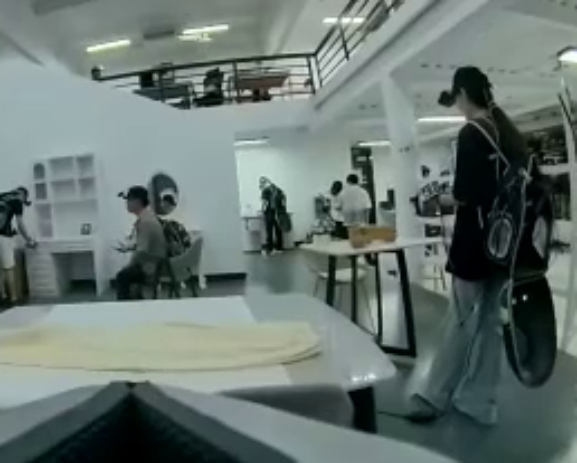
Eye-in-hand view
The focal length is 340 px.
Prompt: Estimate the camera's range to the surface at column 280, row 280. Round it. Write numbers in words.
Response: fifteen feet

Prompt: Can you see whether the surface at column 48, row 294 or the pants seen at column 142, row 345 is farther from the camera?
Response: the surface at column 48, row 294

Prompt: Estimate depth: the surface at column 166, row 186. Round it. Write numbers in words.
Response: fourteen feet

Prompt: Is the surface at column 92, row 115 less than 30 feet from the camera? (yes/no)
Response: yes

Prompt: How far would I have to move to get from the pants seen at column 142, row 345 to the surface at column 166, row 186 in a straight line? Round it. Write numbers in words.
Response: thirteen feet

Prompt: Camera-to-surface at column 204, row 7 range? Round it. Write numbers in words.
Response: twenty-three feet

